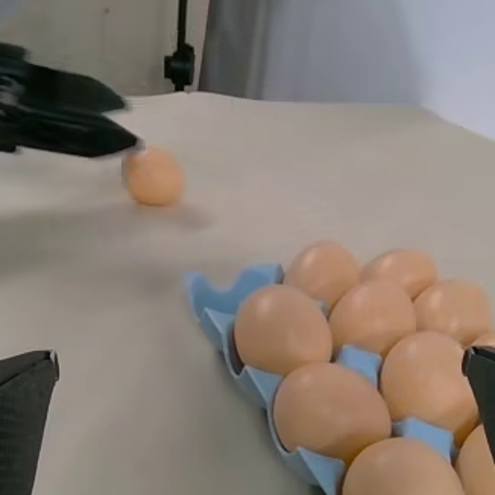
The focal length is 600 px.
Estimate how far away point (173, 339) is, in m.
0.308
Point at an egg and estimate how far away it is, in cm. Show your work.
Pixel: (155, 175)
Edge pixels: (122, 176), (182, 176)
Span in the image = 182 - 122 = 60 px
True span: about 4.4 cm
Depth = focal length * true span / span in the image = 600 * 4.4 / 60 = 44.0 cm
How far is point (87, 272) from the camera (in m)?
0.351
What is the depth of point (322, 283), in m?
0.301
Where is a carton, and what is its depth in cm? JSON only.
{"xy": [208, 298], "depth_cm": 30.2}
